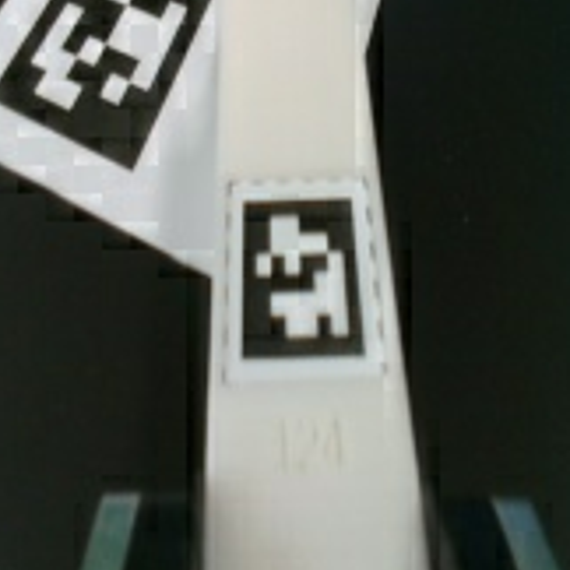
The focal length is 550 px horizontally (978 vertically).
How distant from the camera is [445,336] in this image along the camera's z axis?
126mm

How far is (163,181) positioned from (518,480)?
92 mm

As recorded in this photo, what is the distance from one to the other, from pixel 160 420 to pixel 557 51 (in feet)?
0.418

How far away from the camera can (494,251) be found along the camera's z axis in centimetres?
13.5

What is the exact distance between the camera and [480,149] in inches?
5.81

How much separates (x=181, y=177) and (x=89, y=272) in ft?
0.088

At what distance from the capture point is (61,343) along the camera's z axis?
125 millimetres

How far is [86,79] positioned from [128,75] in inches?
0.48

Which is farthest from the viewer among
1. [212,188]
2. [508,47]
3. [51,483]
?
[508,47]

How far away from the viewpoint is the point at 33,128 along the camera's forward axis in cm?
15.2

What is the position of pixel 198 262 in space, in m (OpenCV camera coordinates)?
(-0.021, -0.003, 0.134)

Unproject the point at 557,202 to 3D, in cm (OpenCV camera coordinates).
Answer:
(6.8, -1.2, 14.0)

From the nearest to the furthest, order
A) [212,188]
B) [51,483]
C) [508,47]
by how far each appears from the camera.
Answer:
1. [51,483]
2. [212,188]
3. [508,47]

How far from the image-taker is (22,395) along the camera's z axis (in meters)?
0.120

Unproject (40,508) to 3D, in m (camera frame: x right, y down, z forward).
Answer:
(-0.048, 0.025, 0.111)

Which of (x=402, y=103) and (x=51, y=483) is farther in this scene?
(x=402, y=103)

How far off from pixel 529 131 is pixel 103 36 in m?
0.123

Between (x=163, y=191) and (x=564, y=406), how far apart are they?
97mm

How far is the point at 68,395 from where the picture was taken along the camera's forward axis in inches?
4.74

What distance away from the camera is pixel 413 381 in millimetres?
122

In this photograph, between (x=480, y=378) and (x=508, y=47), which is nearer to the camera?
(x=480, y=378)

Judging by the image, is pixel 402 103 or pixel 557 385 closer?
pixel 557 385

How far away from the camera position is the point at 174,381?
12.2 cm
